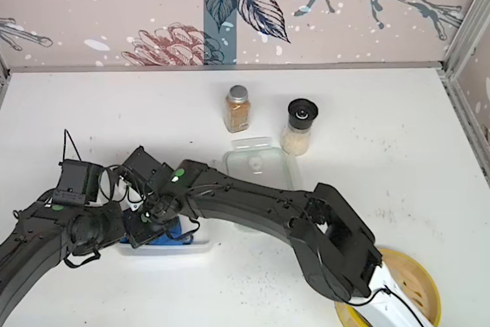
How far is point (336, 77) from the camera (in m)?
1.25
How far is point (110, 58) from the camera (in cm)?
125.7
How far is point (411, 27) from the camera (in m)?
1.22
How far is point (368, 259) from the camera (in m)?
0.61
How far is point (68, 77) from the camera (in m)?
1.21
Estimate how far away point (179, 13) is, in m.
1.17
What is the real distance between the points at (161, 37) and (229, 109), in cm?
30.9
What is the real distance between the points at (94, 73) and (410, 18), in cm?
82.0
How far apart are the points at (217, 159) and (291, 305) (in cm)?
33.2
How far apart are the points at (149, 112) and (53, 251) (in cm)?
57.0
